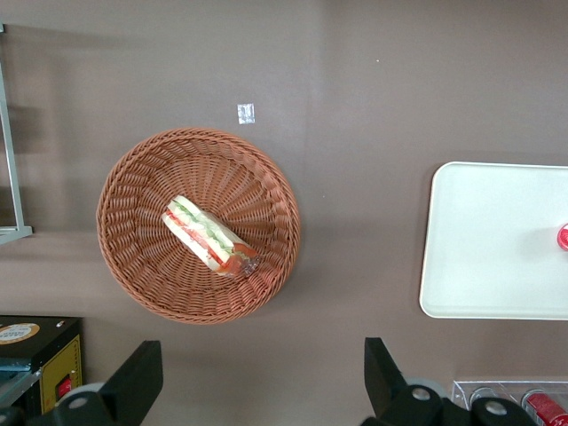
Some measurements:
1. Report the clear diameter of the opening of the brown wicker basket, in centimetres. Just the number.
27
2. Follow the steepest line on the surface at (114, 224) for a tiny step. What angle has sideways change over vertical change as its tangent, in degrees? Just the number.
33
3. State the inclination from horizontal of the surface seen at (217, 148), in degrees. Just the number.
64
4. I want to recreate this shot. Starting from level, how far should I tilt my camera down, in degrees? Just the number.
81
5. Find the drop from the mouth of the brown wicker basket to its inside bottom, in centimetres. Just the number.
4
